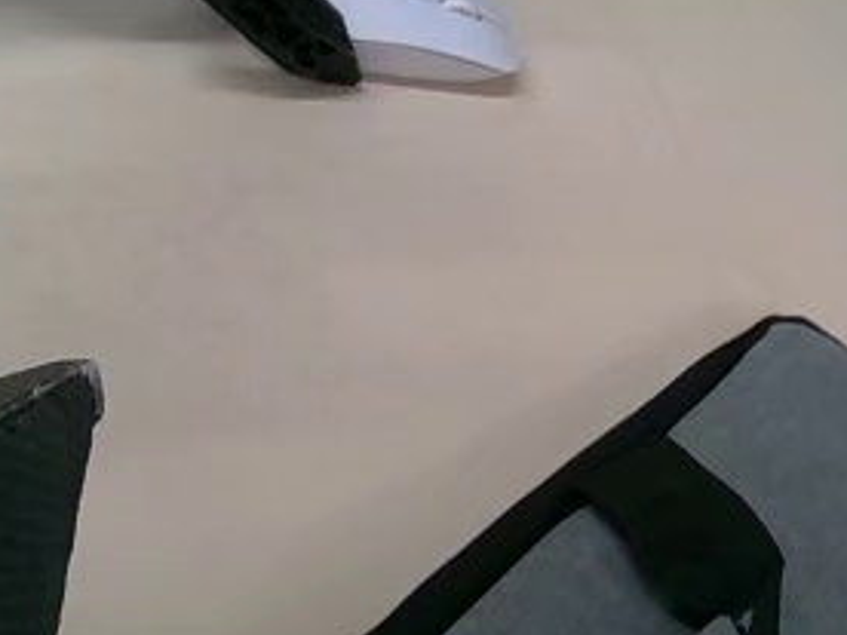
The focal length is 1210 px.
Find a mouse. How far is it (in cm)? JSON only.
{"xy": [425, 26], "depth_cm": 43.4}
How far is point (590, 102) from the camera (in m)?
0.46
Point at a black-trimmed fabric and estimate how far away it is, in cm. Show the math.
Pixel: (704, 553)
Endpoints: (607, 457), (779, 628)
Span in pixels = √((779 - 607)² + (628 - 457)²) = 243 px
Real span ≈ 5.6 cm
Depth = focal length × real span / span in pixels = 1210 × 5.6 / 243 = 27.9 cm
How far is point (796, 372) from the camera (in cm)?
35.4
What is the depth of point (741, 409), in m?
0.34
